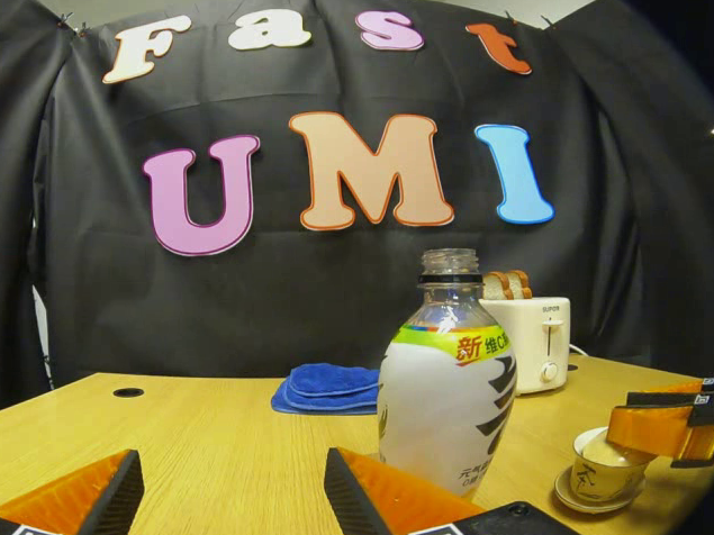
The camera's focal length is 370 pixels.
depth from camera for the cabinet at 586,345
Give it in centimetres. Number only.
not found
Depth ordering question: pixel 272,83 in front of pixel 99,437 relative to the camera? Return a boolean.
false
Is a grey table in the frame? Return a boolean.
false
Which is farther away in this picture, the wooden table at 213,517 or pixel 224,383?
pixel 224,383
